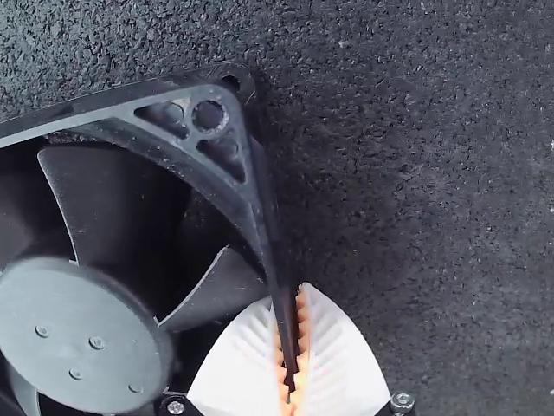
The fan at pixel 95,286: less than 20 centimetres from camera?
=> Yes
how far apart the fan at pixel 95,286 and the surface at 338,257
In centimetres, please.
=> 5.8 centimetres
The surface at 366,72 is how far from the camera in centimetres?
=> 9.6 centimetres
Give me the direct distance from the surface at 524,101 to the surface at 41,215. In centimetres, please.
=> 11.0 centimetres
